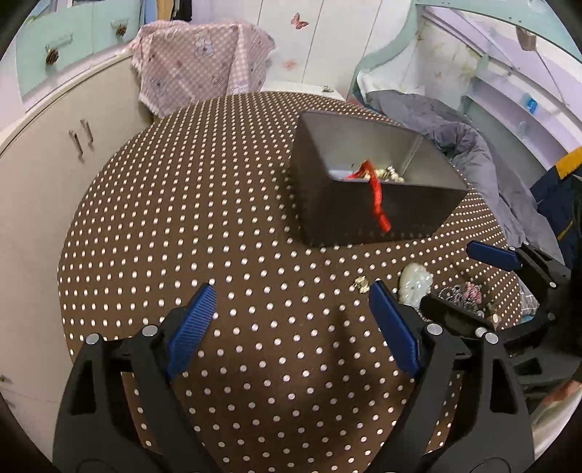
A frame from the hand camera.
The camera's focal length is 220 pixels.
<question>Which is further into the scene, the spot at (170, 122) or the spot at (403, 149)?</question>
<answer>Looks like the spot at (170, 122).</answer>
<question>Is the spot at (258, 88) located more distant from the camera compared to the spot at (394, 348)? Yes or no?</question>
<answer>yes</answer>
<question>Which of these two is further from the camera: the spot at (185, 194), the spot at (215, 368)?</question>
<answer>The spot at (185, 194) sits farther back.</answer>
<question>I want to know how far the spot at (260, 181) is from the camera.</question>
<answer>Roughly 206 millimeters from the viewpoint.</answer>
